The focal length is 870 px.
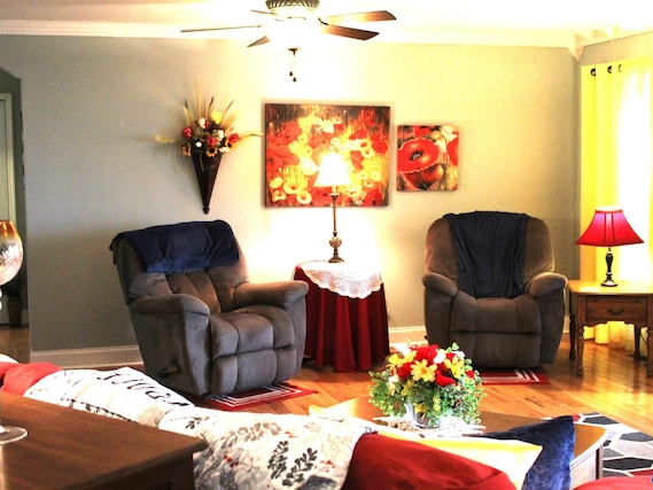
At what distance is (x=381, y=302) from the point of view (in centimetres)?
585

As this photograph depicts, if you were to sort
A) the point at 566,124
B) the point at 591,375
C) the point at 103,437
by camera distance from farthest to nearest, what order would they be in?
the point at 566,124
the point at 591,375
the point at 103,437

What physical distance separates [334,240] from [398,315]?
0.90 meters

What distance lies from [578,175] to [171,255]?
330 cm

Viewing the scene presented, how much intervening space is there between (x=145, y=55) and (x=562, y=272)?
3596mm

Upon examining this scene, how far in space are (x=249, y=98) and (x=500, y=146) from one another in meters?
1.97

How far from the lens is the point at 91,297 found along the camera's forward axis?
6000 millimetres

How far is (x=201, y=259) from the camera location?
5594mm

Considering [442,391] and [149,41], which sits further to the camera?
[149,41]

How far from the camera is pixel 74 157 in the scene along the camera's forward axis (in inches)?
231

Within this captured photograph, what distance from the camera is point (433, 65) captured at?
647 cm

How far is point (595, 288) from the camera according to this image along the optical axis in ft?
18.3

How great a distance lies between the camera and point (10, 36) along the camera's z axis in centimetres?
572

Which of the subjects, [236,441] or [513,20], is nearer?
[236,441]

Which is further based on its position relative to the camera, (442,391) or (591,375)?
(591,375)

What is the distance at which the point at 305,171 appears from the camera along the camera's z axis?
20.6 ft

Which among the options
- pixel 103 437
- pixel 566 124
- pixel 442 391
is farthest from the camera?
pixel 566 124

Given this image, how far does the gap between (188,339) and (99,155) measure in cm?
175

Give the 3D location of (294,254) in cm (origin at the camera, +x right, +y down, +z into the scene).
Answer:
(-23, 7, 632)

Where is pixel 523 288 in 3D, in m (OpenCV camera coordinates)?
(1.33, 0.29, 5.83)

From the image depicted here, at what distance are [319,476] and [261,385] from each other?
3.87 meters

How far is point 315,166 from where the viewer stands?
247 inches

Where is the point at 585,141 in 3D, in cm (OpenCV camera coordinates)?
(194, -77, 645)
